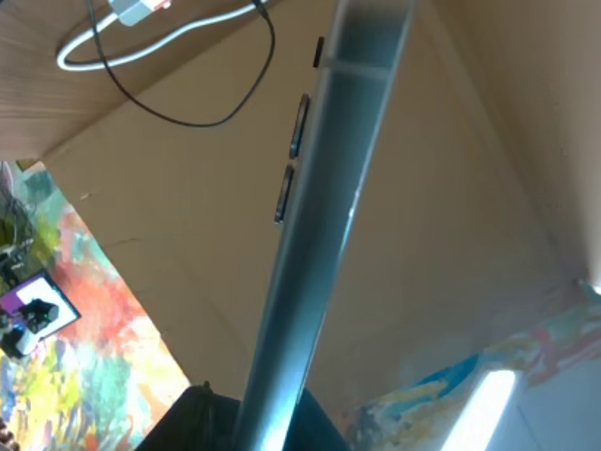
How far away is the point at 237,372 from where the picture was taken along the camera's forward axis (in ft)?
3.293

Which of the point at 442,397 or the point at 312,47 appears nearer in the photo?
the point at 312,47

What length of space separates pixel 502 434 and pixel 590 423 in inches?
17.79

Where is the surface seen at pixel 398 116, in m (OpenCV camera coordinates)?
(0.176, -0.199, 0.894)

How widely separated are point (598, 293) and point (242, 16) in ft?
2.705

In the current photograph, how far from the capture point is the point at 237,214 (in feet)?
3.047

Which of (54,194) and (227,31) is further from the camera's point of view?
(54,194)

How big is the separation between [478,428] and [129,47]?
2434 mm

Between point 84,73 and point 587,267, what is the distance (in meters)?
0.903

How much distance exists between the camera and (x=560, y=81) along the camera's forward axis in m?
0.647

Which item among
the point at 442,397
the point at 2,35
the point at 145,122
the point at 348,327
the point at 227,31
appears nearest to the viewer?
the point at 2,35

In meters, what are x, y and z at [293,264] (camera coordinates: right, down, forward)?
(-0.001, 0.005, 0.066)

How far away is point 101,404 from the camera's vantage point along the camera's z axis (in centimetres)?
254.9

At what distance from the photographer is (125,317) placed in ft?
8.080

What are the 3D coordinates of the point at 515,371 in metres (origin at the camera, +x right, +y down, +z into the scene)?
(1.153, 0.788, 2.641)

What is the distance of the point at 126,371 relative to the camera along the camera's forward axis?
2.524 metres

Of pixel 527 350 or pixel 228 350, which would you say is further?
pixel 527 350

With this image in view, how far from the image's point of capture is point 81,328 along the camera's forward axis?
2.453m

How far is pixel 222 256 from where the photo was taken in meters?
0.946

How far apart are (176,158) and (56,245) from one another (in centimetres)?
178.9

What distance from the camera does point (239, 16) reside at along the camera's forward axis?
2.623ft

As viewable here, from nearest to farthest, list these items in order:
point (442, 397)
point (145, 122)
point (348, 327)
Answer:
point (145, 122), point (348, 327), point (442, 397)

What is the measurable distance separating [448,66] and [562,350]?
2319mm
